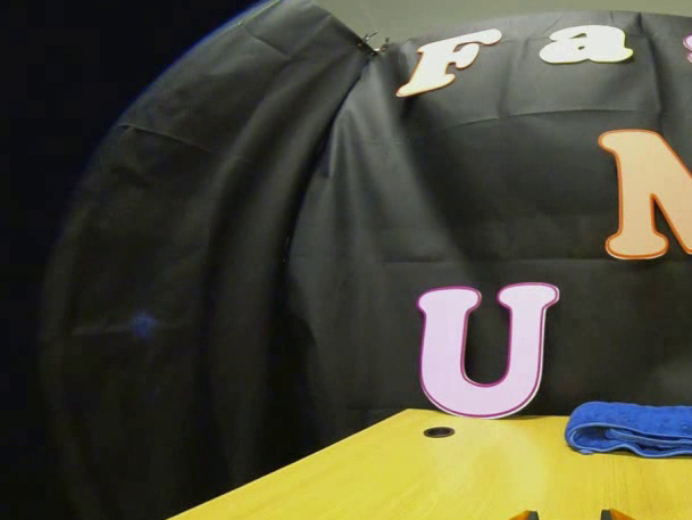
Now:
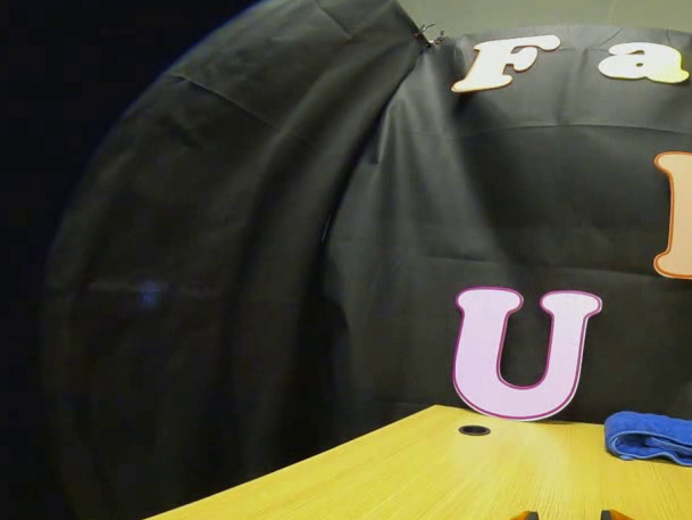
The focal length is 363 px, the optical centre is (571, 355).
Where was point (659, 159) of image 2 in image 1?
[603, 139]
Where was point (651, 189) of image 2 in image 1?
[599, 171]
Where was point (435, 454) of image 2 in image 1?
[404, 458]
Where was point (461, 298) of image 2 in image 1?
[422, 301]
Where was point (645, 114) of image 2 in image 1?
[590, 96]
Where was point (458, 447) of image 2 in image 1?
[424, 450]
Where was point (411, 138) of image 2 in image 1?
[361, 147]
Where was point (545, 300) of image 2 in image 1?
[503, 295]
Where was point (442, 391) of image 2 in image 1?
[411, 395]
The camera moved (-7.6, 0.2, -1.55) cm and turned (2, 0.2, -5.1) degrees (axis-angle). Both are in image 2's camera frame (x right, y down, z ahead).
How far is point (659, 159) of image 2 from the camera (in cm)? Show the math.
Match in image 1: (603, 139)
Lens distortion: too large to triangulate
Depth ~ 64.3 cm
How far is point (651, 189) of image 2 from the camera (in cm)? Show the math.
Match in image 1: (599, 171)
Lens distortion: too large to triangulate
Depth ~ 66.2 cm
